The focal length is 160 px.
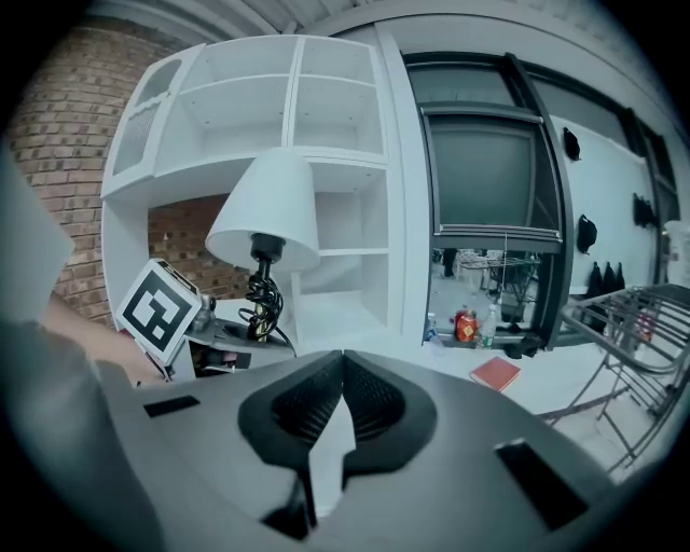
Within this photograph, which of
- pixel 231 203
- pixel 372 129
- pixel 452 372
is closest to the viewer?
pixel 231 203

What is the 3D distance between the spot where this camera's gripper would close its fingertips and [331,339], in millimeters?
368

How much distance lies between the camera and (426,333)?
89.7cm

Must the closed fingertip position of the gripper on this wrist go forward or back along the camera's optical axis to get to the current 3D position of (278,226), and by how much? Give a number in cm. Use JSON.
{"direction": "forward", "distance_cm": 5.2}

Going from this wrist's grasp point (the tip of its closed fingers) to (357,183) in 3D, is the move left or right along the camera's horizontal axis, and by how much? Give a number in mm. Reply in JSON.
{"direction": "right", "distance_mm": 46}

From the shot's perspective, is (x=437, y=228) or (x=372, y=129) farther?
(x=437, y=228)

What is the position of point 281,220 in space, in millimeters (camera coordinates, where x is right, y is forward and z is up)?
(-69, 163, 57)

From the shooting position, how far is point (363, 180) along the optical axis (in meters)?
0.49

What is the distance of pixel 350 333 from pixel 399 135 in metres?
0.81

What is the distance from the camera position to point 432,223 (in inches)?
32.08

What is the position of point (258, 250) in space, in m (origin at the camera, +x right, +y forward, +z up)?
(-0.118, 0.202, 0.031)

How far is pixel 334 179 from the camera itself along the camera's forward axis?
1.568 ft

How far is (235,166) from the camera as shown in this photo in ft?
1.13

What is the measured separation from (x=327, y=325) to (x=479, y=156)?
48.34 inches

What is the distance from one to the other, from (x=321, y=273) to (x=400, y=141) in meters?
0.70

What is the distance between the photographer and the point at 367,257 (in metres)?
0.61

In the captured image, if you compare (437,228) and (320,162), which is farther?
(437,228)

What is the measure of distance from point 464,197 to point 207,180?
1162 millimetres

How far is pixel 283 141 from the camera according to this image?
13.20 inches

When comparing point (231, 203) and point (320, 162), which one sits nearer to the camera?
point (231, 203)

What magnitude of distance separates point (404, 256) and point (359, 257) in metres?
0.20

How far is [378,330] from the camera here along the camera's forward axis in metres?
0.48

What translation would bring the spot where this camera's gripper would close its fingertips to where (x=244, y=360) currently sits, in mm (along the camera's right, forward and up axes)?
(-100, 36, -38)

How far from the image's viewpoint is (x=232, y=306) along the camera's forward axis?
1.878ft

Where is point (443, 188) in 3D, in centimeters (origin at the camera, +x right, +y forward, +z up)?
(55.0, 77.9, 48.4)

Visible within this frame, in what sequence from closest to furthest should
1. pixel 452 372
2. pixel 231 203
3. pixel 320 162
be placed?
pixel 231 203, pixel 320 162, pixel 452 372

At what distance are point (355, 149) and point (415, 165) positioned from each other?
0.26 meters
